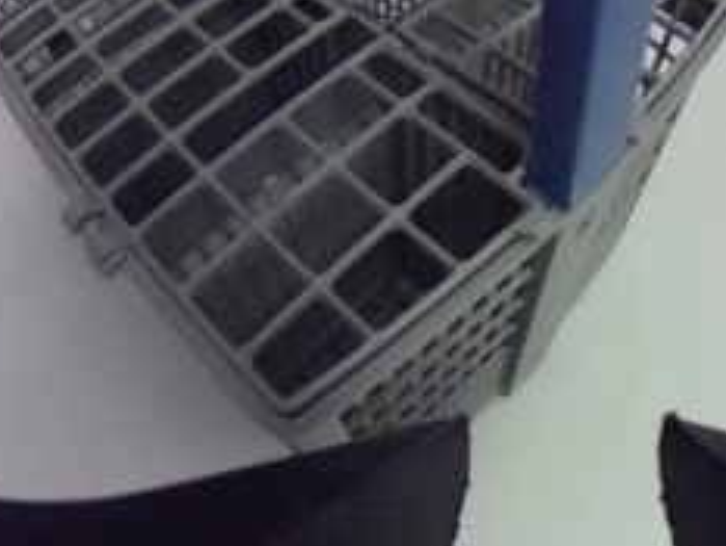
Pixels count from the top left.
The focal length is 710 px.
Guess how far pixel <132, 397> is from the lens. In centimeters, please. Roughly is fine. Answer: 25 cm
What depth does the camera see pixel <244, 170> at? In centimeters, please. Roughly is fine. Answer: 14 cm
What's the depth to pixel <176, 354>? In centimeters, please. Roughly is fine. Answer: 25 cm
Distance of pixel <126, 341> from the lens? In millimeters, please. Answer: 256 mm
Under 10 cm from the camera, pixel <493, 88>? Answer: no
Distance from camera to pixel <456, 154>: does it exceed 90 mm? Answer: yes
